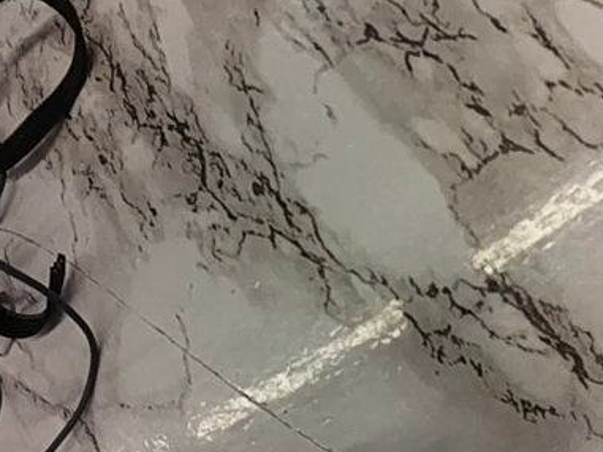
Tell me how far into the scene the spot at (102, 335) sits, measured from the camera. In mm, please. 129 millimeters
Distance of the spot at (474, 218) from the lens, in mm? 110 millimeters
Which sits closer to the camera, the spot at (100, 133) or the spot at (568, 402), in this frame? The spot at (568, 402)
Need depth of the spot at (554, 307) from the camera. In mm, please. 103 millimeters
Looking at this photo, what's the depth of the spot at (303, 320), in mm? 116 millimeters
